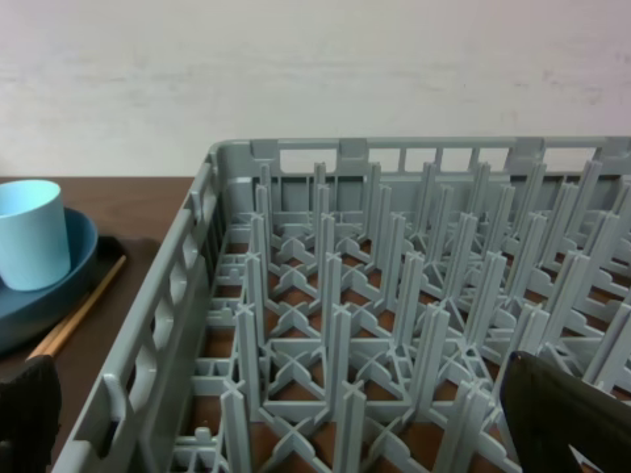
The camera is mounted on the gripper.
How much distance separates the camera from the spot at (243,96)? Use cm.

55.5

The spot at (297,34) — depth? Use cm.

52.0

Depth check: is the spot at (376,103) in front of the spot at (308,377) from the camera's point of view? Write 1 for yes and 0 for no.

0

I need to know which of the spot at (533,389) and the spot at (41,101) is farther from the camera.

spot at (41,101)

